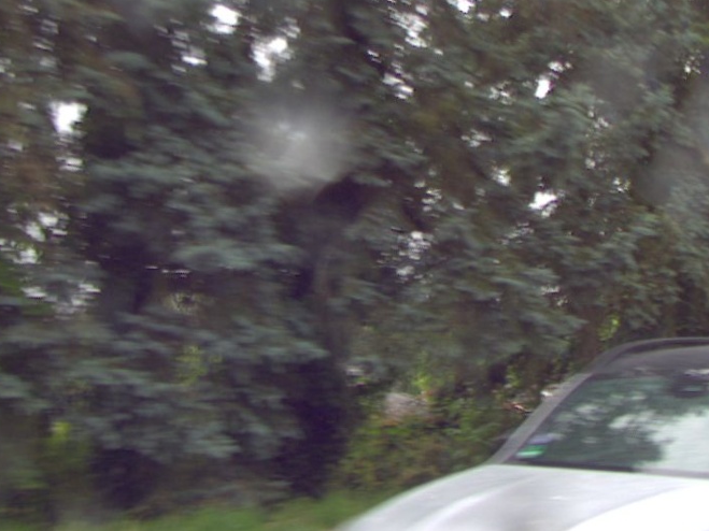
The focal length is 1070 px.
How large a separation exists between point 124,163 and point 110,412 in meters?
2.22

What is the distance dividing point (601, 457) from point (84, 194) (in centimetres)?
504

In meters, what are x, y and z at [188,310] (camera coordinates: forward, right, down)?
(8.72, -1.37, 0.35)

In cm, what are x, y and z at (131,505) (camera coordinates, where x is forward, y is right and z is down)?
(835, -179, 186)

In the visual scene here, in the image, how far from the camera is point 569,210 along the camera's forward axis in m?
12.5

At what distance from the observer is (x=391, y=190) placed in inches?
390

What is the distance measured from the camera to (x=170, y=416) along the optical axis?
8122mm

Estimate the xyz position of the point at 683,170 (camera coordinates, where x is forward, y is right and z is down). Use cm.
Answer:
(1331, 387, -106)

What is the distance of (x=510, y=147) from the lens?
9.41 meters

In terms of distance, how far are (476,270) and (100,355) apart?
3.31 meters

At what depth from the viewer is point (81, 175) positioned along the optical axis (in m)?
8.42

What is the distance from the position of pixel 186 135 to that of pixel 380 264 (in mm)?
2189

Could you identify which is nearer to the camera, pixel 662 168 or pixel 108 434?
pixel 108 434

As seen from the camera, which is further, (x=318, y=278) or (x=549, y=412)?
(x=318, y=278)

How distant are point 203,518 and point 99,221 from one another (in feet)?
8.14

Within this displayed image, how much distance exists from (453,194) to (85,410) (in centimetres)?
394

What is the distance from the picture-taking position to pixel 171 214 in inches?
328

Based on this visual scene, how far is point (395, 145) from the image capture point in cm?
971

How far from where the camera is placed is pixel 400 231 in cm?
1094

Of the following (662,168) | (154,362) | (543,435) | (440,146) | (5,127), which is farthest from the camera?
(662,168)

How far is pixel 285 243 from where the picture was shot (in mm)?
9456

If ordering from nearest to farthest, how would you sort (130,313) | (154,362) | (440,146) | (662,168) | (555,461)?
1. (555,461)
2. (154,362)
3. (130,313)
4. (440,146)
5. (662,168)

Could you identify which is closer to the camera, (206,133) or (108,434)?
(108,434)
